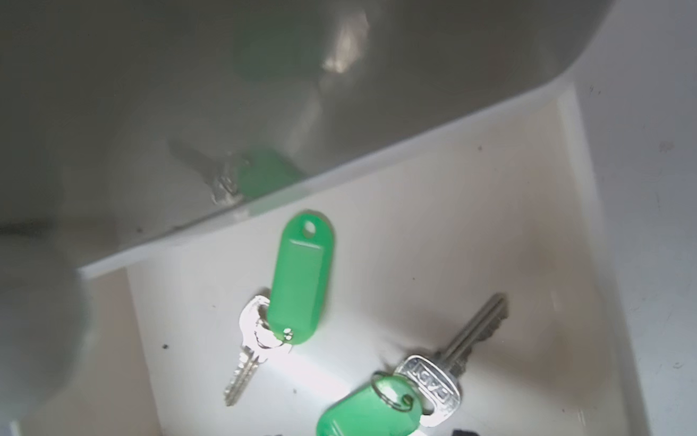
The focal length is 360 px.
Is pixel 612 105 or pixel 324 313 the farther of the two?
pixel 612 105

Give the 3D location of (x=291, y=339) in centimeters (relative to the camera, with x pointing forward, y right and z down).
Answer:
(15.1, -2.5, 4.9)

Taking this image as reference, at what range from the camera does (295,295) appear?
0.483 ft

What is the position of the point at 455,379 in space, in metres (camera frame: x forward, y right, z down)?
(0.142, 0.042, 0.060)

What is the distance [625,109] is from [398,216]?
0.423 ft

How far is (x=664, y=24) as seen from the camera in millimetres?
181

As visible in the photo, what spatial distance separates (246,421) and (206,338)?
0.134 ft

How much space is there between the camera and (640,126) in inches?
7.17

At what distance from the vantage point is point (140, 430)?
161 millimetres

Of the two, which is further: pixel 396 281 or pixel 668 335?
pixel 668 335

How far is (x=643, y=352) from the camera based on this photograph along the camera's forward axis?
0.18 meters

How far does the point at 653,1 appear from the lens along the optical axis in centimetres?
18.2

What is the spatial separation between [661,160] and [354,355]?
0.551 ft

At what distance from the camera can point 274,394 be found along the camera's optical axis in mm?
158

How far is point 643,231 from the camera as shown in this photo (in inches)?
7.12

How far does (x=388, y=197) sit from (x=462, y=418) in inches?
3.50

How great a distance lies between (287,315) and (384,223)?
54 mm

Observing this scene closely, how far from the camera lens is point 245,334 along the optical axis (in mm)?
158

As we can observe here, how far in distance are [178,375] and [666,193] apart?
0.25 metres

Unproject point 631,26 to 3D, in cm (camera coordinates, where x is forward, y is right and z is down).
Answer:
(18.4, 13.5, -8.5)
